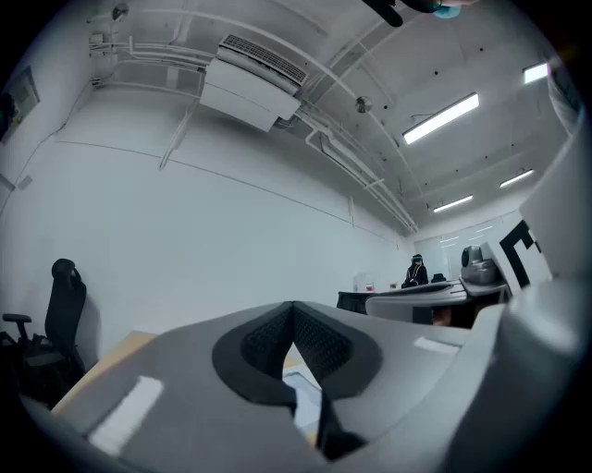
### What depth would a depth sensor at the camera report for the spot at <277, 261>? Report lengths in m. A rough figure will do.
About 1.3 m.

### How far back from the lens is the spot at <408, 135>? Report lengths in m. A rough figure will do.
About 1.3 m.

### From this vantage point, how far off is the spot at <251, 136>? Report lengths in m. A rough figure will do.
About 1.5 m.

